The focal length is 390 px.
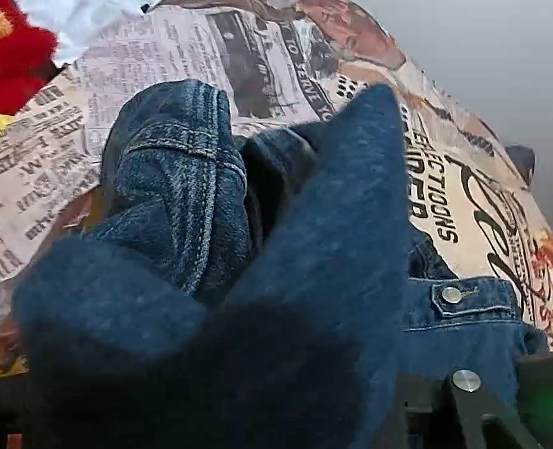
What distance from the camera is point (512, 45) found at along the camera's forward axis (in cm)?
118.2

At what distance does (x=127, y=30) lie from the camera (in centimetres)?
38.8

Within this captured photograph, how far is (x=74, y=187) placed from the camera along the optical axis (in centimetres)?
26.6

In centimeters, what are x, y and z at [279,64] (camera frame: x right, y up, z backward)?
(0.9, 20.7, -47.8)

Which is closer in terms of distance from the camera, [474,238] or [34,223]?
[34,223]

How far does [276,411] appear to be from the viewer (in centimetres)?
6.2

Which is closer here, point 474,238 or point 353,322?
point 353,322

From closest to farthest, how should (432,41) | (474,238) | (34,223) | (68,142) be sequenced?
1. (34,223)
2. (68,142)
3. (474,238)
4. (432,41)

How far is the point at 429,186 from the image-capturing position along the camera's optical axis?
396mm

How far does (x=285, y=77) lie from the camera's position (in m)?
0.478

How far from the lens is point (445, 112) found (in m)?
0.588

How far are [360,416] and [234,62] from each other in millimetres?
439

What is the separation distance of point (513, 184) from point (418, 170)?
12.64 inches

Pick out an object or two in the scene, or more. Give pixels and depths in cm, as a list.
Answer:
- bed [150, 58]: 38.4 cm

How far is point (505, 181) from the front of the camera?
573mm

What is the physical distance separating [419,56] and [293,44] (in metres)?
1.022

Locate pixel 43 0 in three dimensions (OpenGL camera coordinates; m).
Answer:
(-0.351, 0.343, -0.448)

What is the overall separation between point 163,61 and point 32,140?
18.6 cm
